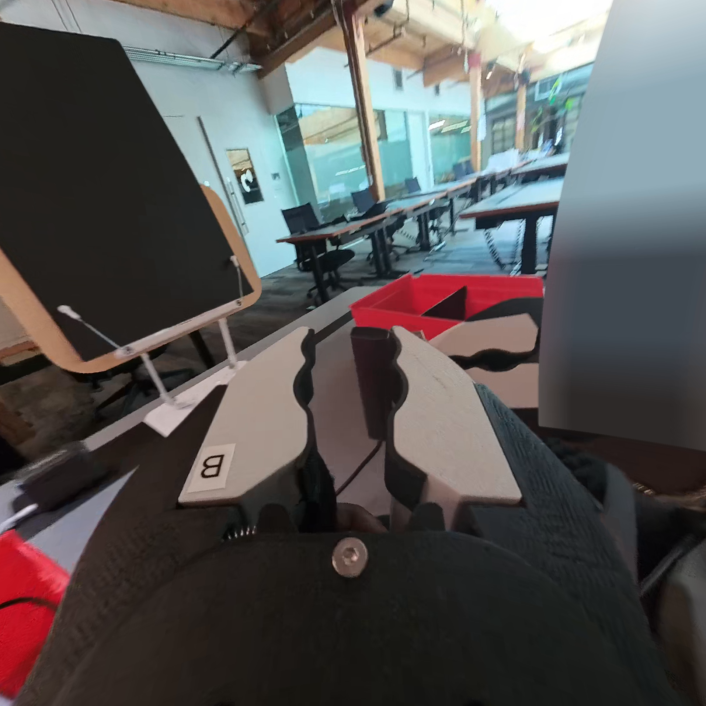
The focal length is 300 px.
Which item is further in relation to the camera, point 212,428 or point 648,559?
point 648,559

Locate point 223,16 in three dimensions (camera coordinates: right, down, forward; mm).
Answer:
(-1634, -4233, 3750)

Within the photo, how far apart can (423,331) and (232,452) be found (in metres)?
0.44

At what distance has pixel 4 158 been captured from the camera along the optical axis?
380 mm

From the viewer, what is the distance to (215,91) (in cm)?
436.8

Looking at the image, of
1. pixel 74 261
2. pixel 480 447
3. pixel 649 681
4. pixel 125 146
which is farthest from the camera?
pixel 125 146

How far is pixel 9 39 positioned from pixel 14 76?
0.05 metres

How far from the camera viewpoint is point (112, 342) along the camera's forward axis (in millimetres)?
424

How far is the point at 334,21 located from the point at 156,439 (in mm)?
5546

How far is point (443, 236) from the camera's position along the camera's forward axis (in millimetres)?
4986

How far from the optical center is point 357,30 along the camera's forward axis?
378.9 centimetres

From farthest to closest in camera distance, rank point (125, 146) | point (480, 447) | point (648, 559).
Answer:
point (125, 146), point (648, 559), point (480, 447)

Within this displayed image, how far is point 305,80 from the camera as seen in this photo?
4815mm

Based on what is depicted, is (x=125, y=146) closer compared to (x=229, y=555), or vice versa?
(x=229, y=555)

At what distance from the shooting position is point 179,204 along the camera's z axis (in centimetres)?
51.2

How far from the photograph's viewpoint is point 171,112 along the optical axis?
13.117 feet

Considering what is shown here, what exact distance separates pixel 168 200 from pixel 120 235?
102 millimetres

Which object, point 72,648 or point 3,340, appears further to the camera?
point 3,340

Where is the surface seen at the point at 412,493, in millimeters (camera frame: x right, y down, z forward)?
(12, 29, 60)

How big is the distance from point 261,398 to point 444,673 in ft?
0.25

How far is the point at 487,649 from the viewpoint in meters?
0.04

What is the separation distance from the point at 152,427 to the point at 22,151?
0.43 m

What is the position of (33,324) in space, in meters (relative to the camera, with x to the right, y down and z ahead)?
(-0.415, -0.036, 0.387)
